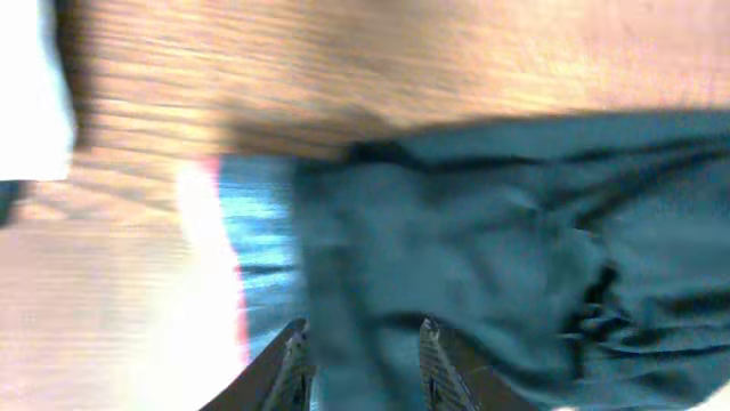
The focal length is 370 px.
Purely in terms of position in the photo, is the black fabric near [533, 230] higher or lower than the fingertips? higher
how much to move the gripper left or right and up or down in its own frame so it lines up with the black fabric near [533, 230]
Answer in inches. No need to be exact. 4 in to the right / 2 in down
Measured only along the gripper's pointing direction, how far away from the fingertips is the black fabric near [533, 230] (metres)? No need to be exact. around 0.15 m
